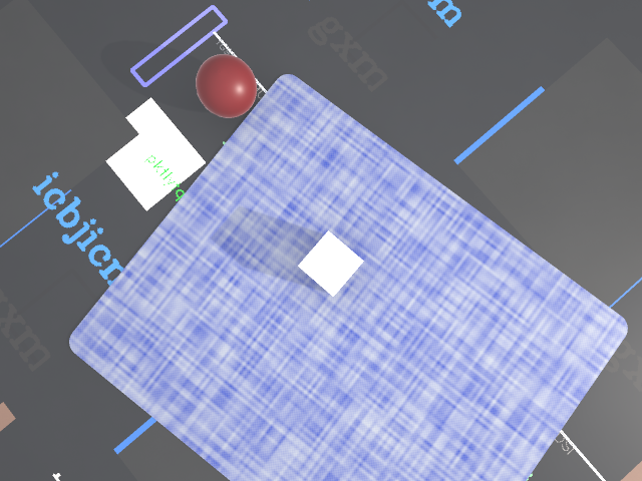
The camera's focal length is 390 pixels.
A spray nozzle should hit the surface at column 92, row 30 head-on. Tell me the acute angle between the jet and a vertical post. roughly 0°
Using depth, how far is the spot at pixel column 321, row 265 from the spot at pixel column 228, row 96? roughly 121mm
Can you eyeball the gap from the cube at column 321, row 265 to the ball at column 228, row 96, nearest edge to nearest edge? roughly 99mm
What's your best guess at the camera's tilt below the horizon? roughly 85°
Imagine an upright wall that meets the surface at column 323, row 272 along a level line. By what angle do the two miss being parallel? roughly 90°
